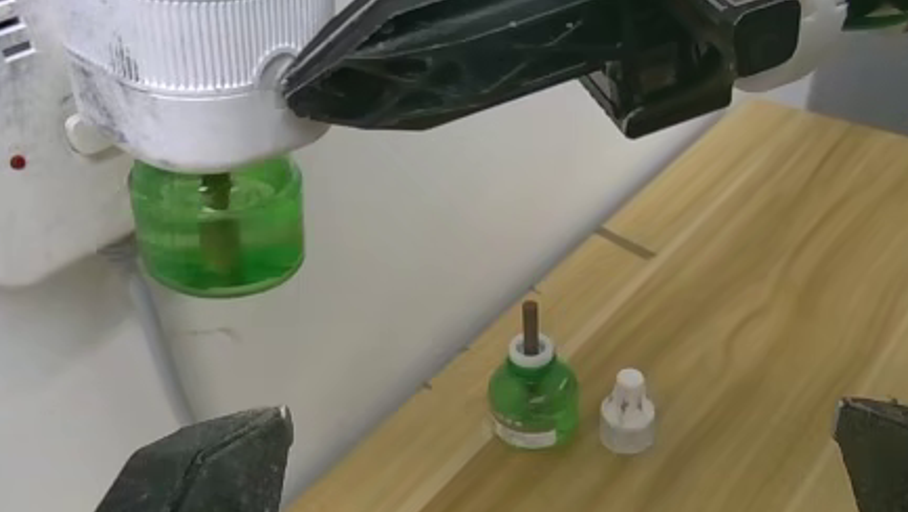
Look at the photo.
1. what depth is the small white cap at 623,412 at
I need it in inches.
~15.8 in
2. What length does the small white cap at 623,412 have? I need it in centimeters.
~4.3 cm
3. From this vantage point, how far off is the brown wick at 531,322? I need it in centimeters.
~38.8 cm
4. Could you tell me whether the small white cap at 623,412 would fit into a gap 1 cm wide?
No
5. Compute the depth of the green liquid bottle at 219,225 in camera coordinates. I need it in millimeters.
~199 mm
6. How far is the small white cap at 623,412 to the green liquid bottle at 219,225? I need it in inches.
~9.7 in
